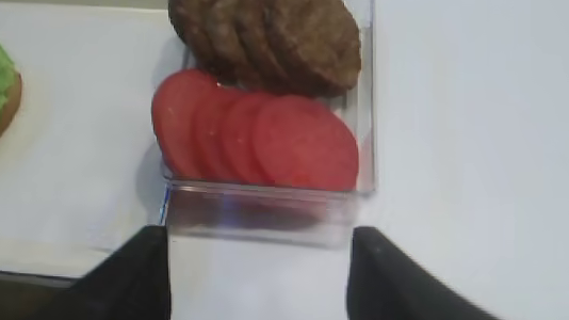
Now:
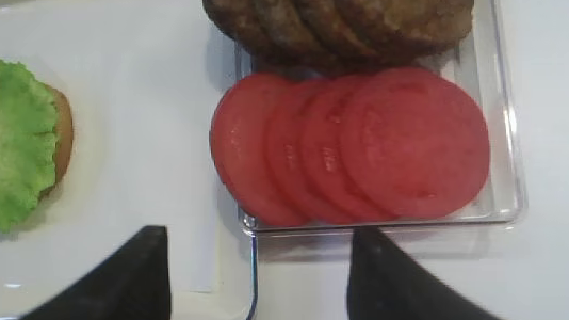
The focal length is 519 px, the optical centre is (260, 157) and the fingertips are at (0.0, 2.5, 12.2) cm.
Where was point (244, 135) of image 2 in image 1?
[179, 107]
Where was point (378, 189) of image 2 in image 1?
[274, 172]
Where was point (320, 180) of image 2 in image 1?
[232, 155]
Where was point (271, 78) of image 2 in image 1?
[207, 78]
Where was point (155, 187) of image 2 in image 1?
[83, 158]
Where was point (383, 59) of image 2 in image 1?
[292, 84]
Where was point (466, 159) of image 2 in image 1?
[340, 168]
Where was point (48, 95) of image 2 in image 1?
[9, 64]
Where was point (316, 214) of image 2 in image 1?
[225, 180]
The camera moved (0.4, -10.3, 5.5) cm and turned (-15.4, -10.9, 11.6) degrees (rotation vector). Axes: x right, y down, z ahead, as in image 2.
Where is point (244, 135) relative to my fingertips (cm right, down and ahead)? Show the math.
Same point in image 1: (179, 107)
Lens distortion: small
Corrected for the turn = (179, 107) rotated by (15.4, 10.9, -11.6) degrees = (253, -30)
Disparity in y = -30 - 135 = -165 px
Pixels from centre = -30 - 157 = -187 px
Depth = (focal length * move down - pixels from centre * move ahead) / disparity = (519 * (-10.3) - (-187) * 5.5) / (-165) = (-5345.7 - (-1028.5)) / (-165) = -4317.2 / (-165) = 26.2 cm
Right of the camera = (x - centre x) * depth / focal length = (244 - 260) * 26.2 / 519 = -0.8 cm
Down from the camera = (y - centre y) * depth / focal length = (135 - 157) * 26.2 / 519 = -1.1 cm
From the fingertips = (right, down, depth) - fingertips = (-0.8, -1.1, 26.2) - (0.0, 2.5, 12.2) = (-0.8, -3.6, 14.0) cm
Between the fingers? no
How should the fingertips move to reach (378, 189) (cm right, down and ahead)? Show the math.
Same point in image 1: (274, 172)
Lens distortion: small
Corrected for the turn = (274, 172) rotated by (15.4, 10.9, -11.6) degrees = (365, 15)
Disparity in y = 15 - 189 = -174 px
Pixels from centre = 15 - 157 = -142 px
Depth = (focal length * move down - pixels from centre * move ahead) / disparity = (519 * (-10.3) - (-142) * 5.5) / (-174) = (-5345.7 - (-781)) / (-174) = -4564.7 / (-174) = 26.2 cm
Right of the camera = (x - centre x) * depth / focal length = (378 - 260) * 26.2 / 519 = 6.0 cm
Down from the camera = (y - centre y) * depth / focal length = (189 - 157) * 26.2 / 519 = 1.6 cm
From the fingertips = (right, down, depth) - fingertips = (6.0, 1.6, 26.2) - (0.0, 2.5, 12.2) = (6.0, -0.9, 14.0) cm
Between the fingers? no
